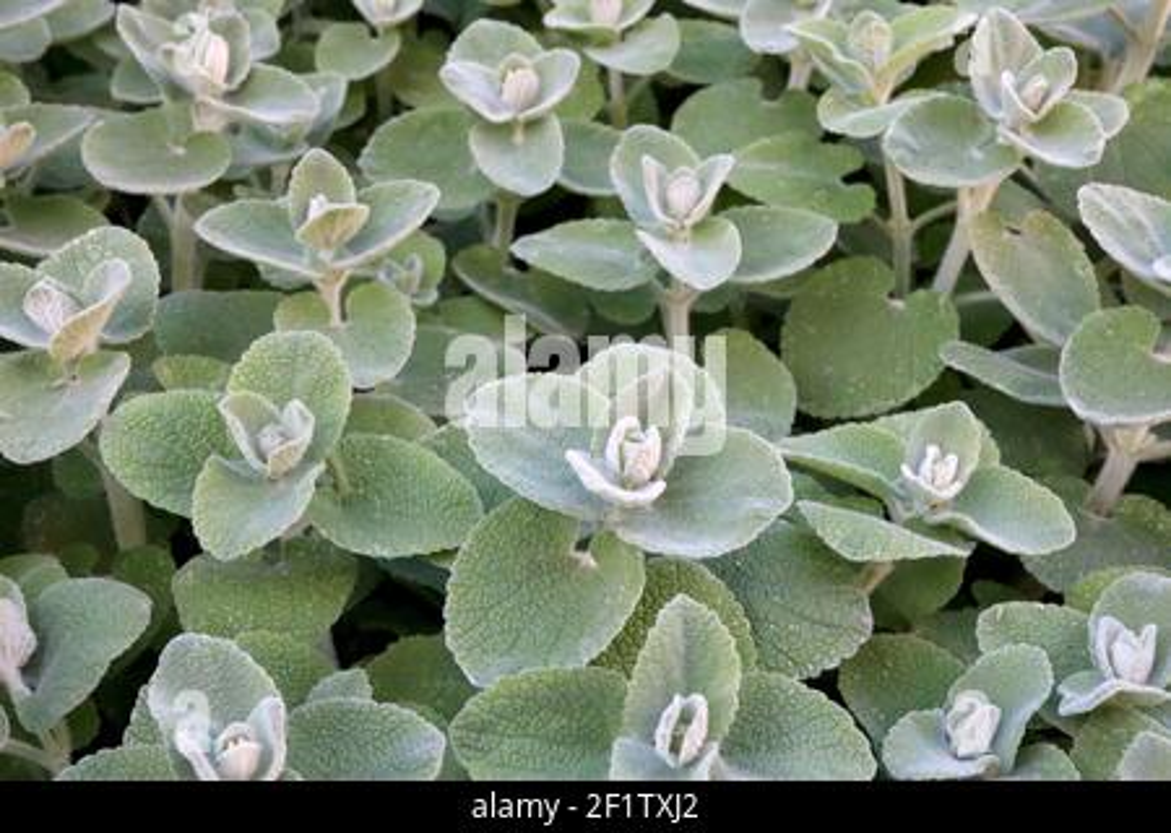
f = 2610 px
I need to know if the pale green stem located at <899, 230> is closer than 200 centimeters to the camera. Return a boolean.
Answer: True
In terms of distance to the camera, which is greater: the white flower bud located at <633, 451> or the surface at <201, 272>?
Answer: I'd go with the surface at <201, 272>.
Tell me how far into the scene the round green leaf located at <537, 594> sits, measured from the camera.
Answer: The round green leaf located at <537, 594> sits about 63 centimeters away.
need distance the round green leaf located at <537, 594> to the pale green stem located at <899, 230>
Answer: roughly 23 centimeters
